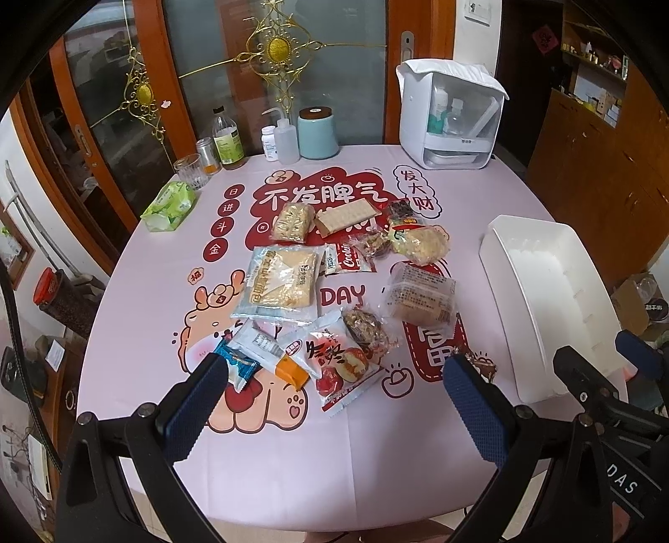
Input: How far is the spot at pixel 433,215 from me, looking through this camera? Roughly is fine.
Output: 498 mm
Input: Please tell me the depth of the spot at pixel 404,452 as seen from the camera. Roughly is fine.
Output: 260 mm
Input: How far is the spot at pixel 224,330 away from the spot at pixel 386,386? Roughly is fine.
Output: 252 mm
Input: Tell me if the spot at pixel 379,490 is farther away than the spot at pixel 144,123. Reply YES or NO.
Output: NO
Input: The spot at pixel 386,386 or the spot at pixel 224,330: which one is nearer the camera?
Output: the spot at pixel 386,386
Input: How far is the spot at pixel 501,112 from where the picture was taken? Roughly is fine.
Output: 456 mm
